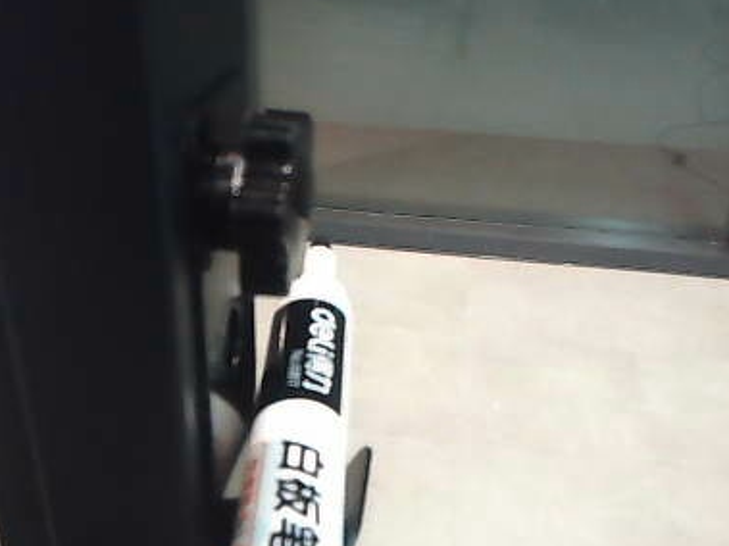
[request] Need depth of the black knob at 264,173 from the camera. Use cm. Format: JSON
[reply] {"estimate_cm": 9.6}
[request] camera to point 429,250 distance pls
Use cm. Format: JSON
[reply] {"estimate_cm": 193.9}
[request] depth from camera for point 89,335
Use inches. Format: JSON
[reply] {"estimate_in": 3.9}
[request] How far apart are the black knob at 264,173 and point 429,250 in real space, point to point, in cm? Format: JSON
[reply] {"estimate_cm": 184.9}
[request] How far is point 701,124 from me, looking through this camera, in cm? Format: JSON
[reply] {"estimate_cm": 172.2}
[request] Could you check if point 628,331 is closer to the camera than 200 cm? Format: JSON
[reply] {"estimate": true}
